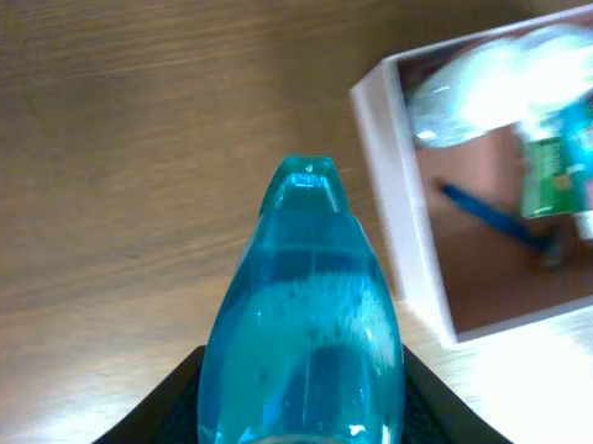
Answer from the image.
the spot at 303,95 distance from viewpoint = 32.5 cm.
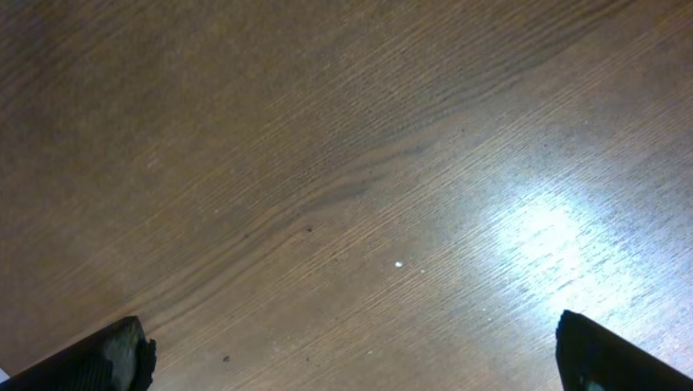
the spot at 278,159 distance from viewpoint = 26.2 cm.
